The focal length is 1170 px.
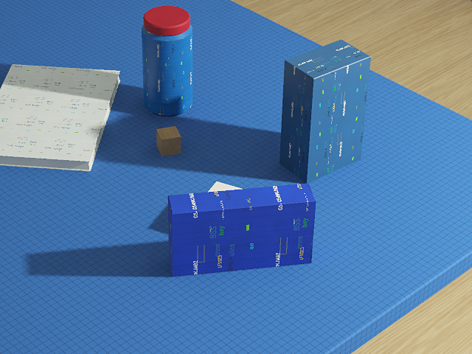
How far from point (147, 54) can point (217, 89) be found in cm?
15.4

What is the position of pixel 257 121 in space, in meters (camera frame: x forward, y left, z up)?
(1.663, -0.031, 0.079)

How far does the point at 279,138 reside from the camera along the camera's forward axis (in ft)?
5.344

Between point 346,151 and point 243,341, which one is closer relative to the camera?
point 243,341

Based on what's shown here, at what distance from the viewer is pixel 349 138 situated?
1550mm

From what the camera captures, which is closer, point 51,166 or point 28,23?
point 51,166

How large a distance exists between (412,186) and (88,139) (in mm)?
440

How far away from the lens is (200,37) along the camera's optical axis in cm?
185.9

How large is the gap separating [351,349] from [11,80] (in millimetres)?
688

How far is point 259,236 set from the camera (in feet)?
4.492

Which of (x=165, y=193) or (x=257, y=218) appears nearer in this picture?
(x=257, y=218)

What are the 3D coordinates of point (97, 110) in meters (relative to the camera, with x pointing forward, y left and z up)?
(1.647, 0.195, 0.093)

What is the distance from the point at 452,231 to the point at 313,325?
0.254 m

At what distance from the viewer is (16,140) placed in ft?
5.191

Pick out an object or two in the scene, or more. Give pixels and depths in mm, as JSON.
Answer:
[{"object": "block", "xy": [168, 141], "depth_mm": 1576}]

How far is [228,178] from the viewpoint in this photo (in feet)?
5.076

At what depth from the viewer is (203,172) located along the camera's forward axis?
1557mm

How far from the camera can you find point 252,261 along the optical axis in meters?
1.390
